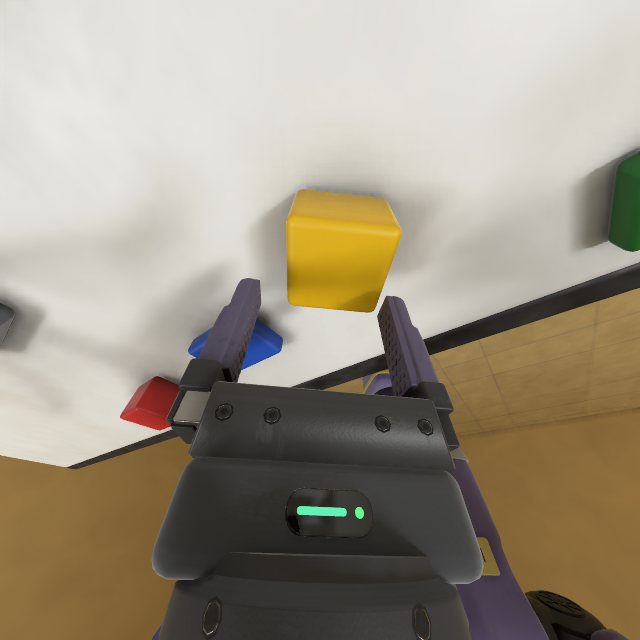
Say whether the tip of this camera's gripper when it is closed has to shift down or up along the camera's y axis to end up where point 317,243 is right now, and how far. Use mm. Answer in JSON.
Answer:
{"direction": "up", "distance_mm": 28}

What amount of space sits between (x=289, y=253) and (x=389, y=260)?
5.5 cm

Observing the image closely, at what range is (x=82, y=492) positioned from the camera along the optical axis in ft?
6.509

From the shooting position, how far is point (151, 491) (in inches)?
92.30

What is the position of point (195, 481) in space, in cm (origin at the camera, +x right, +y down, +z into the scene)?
(-2.7, 3.6, 5.0)

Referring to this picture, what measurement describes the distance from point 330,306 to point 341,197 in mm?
66

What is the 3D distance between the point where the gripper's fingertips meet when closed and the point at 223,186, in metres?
0.099

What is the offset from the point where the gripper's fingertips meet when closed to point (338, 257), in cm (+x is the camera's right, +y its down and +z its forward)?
(0.9, -2.2, -0.6)

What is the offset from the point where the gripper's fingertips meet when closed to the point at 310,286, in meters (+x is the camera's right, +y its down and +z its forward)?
(-0.007, -0.008, 0.009)

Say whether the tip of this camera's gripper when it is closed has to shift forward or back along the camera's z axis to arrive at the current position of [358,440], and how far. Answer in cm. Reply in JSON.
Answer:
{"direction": "back", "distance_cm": 6.8}

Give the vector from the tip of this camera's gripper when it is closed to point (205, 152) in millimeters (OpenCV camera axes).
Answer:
(-69, -87, 4)

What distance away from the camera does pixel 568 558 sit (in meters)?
1.863

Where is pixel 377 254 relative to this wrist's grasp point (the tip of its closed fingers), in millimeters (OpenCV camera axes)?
(29, -23, -8)

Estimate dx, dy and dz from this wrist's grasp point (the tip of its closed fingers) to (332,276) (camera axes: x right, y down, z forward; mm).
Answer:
(6, -13, 3)

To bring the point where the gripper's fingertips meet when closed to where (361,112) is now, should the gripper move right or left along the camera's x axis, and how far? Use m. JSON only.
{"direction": "right", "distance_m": 0.020}

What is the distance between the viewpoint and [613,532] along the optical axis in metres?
1.810

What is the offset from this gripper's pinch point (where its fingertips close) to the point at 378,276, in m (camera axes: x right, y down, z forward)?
(0.032, -0.013, 0.002)

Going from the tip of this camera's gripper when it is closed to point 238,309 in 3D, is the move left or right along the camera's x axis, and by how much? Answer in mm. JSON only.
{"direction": "left", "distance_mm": 38}

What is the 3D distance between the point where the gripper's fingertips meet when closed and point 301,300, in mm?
22
